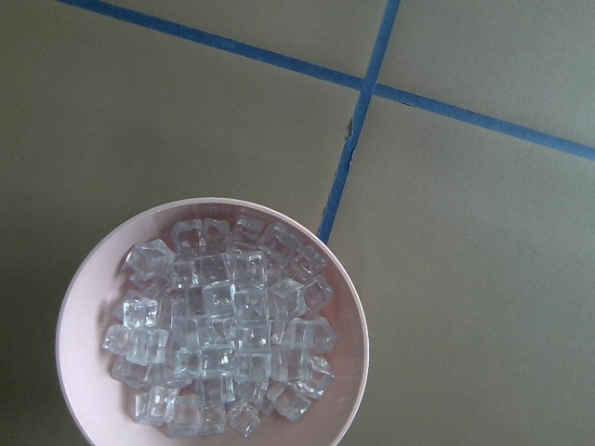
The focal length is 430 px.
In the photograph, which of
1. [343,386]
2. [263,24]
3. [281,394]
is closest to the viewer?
[343,386]

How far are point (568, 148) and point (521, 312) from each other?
5.80 inches

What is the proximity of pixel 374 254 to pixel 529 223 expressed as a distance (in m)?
0.136

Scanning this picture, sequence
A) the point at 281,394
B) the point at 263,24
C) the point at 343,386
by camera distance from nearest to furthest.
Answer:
the point at 343,386 → the point at 281,394 → the point at 263,24

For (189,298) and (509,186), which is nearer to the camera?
(189,298)

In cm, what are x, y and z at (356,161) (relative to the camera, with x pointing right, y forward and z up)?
(4.9, 36.7, 5.2)

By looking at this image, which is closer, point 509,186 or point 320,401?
point 320,401

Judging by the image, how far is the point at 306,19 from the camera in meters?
0.358

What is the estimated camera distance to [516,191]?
36.9cm

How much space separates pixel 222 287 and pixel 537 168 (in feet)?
0.923

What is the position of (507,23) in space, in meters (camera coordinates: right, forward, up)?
(0.174, 0.358, 0.166)

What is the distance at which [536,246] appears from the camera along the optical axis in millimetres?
372

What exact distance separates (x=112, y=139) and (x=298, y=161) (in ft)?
0.522

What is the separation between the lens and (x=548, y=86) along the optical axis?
0.362 meters

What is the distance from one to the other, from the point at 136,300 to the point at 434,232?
24.9 cm

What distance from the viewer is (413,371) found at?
380mm

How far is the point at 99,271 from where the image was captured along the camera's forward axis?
0.972 ft

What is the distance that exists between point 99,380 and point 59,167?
181mm

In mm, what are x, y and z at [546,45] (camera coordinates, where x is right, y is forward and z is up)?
(208, 359, 148)

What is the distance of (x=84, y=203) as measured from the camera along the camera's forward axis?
36.9cm

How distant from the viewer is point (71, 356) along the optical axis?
11.29 inches

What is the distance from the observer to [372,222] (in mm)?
371

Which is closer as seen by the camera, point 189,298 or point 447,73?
point 189,298
